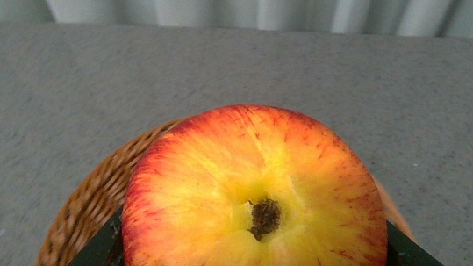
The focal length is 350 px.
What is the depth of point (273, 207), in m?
0.073
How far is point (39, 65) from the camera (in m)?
0.489
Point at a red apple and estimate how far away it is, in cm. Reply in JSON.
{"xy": [255, 234], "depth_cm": 7.0}
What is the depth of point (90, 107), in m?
0.423
